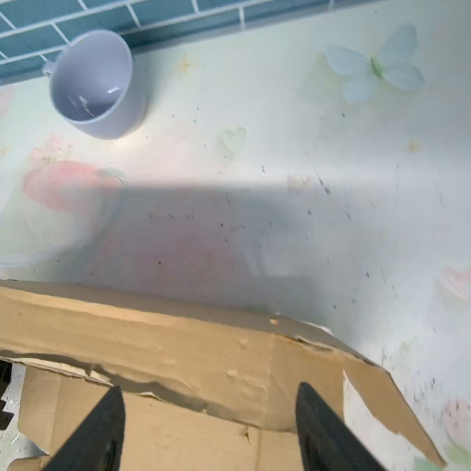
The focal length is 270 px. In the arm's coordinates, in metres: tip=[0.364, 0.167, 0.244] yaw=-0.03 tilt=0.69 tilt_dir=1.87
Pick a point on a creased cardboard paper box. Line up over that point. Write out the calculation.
Creased cardboard paper box: pixel (108, 334)
Where the gripper would land: (231, 358)
Gap right in the image ≈ -0.083 m
Gap up in the image ≈ 0.011 m
Image right, in the arm's axes = (cos(yaw), sin(yaw)) = (cos(-0.03), sin(-0.03)) = (1.000, -0.030)
Image up, in the arm's axes = (-sin(yaw), cos(yaw)) = (0.030, 1.000)
Move = gap right * image right + gap up * image up = -0.083 * (1.000, -0.030) + 0.011 * (0.030, 1.000) = (-0.083, 0.013) m
New position = tip + move = (0.364, 0.167) + (-0.083, 0.013) = (0.281, 0.180) m
Distance to move = sqrt((-0.083)^2 + 0.013^2) = 0.084 m
Lined up before moving (within 0.02 m)? 0.084 >= 0.02, so no
